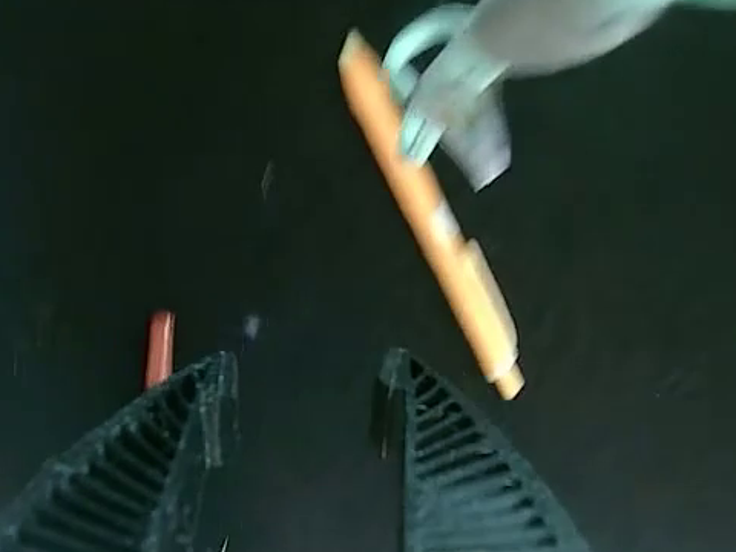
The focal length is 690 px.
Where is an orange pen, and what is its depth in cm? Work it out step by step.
Pixel: (459, 266)
Endpoints: (345, 42), (520, 388)
Span in pixels = sqrt((520 - 345)^2 + (388 - 42)^2) = 388 px
Actual span ≈ 15.6 cm
Distance = focal length * actual span / span in pixels = 690 * 15.6 / 388 = 27.7 cm
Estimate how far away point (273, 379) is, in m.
0.279
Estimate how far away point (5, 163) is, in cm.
26.7
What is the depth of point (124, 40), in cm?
26.7
